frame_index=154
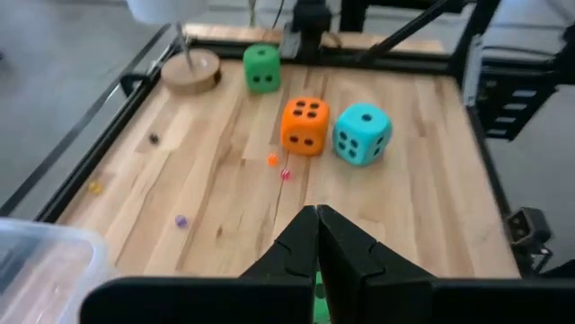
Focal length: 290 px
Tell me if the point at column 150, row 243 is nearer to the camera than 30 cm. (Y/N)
N

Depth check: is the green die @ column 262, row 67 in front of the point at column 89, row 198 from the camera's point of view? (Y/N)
N

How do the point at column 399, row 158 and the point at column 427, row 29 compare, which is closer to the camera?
point at column 399, row 158

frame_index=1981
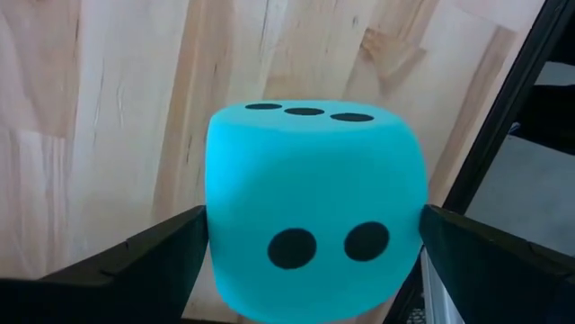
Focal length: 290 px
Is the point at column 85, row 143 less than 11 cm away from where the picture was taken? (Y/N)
N

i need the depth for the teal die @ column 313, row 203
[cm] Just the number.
9.6

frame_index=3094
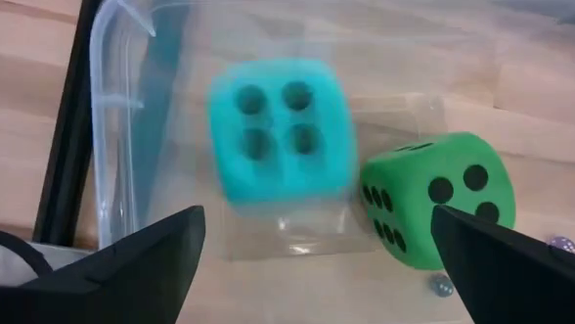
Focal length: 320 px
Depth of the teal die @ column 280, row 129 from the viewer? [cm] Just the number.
18.9

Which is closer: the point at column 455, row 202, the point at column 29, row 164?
point at column 455, row 202

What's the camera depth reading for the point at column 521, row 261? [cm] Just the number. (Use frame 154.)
41.6

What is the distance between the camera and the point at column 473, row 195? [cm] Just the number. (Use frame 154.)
49.5

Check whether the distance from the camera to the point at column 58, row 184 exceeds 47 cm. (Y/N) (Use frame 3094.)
N

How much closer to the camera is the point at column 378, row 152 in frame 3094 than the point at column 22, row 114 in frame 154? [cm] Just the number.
172.9

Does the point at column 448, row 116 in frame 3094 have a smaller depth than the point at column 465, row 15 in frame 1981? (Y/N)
N

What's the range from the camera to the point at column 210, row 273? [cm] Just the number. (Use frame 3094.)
27.2

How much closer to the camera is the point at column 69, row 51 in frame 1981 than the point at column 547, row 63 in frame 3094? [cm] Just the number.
15.5

